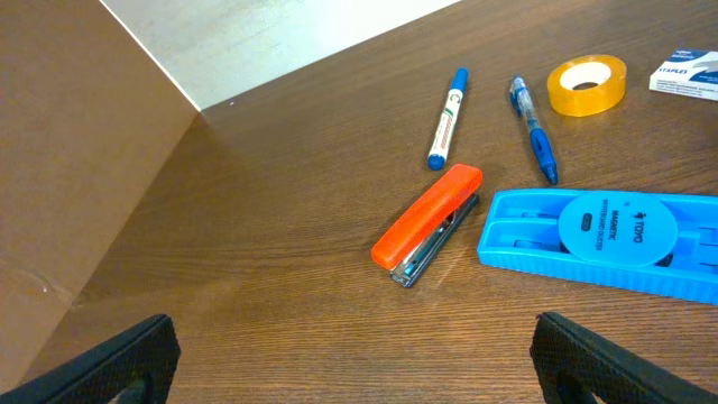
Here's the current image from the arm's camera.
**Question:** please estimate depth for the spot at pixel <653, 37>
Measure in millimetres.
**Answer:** about 311 millimetres

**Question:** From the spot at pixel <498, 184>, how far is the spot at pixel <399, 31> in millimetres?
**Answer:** about 363 millimetres

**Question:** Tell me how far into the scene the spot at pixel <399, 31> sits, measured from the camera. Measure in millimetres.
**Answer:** about 549 millimetres

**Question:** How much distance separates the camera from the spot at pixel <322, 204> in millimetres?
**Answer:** about 365 millimetres

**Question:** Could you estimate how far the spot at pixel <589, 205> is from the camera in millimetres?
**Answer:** about 212 millimetres

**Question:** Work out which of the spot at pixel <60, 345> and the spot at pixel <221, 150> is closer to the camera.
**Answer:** the spot at pixel <60, 345>

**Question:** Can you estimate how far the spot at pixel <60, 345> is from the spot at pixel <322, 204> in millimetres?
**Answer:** about 348 millimetres

